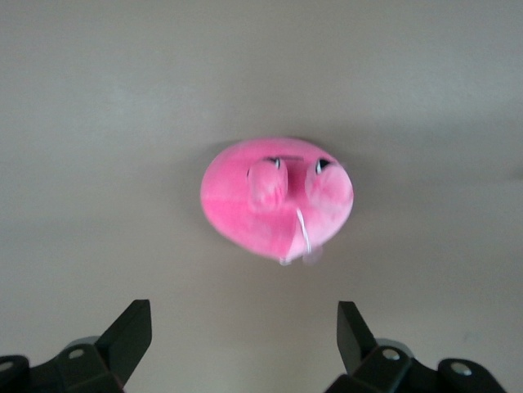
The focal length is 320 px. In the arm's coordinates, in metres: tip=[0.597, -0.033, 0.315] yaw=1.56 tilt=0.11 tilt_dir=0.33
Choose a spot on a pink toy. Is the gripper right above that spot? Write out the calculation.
Pink toy: at (276, 196)
Where the gripper would land: (248, 225)
Error right in the image ≈ 0.028 m
Error up in the image ≈ 0.040 m
Image right, in the arm's axes = (cos(yaw), sin(yaw)) = (cos(1.56), sin(1.56)) = (0.011, 1.000)
Image up, in the arm's axes = (-sin(yaw), cos(yaw)) = (-1.000, 0.011)
Move = error right × image right + error up × image up = 0.028 × (0.011, 1.000) + 0.040 × (-1.000, 0.011) = (-0.040, 0.028) m
Target = tip + move = (0.597, -0.033) + (-0.040, 0.028) = (0.557, -0.005) m
Distance to move = √((-0.040)² + 0.028²) = 0.049 m
Lined up (within 0.02 m)? 0.049 ≥ 0.02, so no
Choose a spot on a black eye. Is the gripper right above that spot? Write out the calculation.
Black eye: at (322, 163)
Where the gripper would land: (248, 225)
Error right in the image ≈ 0.072 m
Error up in the image ≈ 0.068 m
Image right, in the arm's axes = (cos(yaw), sin(yaw)) = (cos(1.56), sin(1.56)) = (0.011, 1.000)
Image up, in the arm's axes = (-sin(yaw), cos(yaw)) = (-1.000, 0.011)
Move = error right × image right + error up × image up = 0.072 × (0.011, 1.000) + 0.068 × (-1.000, 0.011) = (-0.067, 0.073) m
Target = tip + move = (0.597, -0.033) + (-0.067, 0.073) = (0.530, 0.040) m
Distance to move = √((-0.067)² + 0.073²) = 0.099 m
Lined up (within 0.02 m)? 0.099 ≥ 0.02, so no
